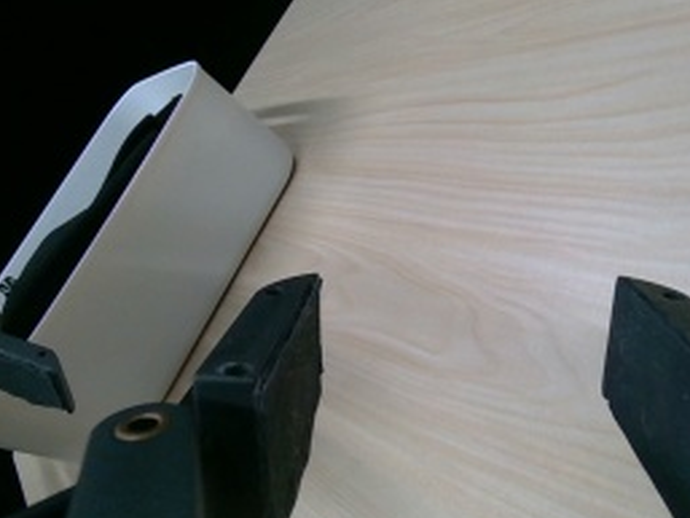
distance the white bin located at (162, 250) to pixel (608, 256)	0.272 meters.
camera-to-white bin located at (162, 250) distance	0.379 meters.
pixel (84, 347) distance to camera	0.360 meters.
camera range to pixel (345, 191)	0.374 meters.
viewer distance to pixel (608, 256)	0.208 meters.
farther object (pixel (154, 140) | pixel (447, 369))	Pixel (154, 140).
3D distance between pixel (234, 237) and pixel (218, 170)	0.047 meters.
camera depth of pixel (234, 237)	0.412 meters.
